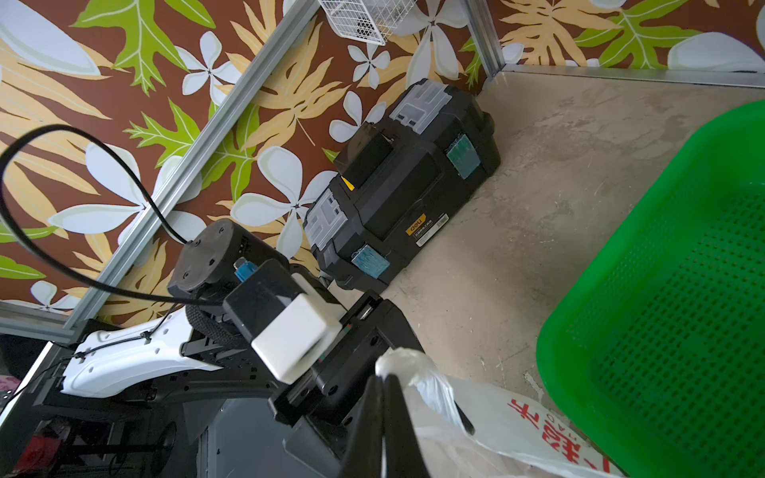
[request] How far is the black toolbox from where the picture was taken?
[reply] 18.4 in
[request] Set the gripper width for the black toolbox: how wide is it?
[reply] 9.8 in
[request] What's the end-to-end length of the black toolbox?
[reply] 15.3 in
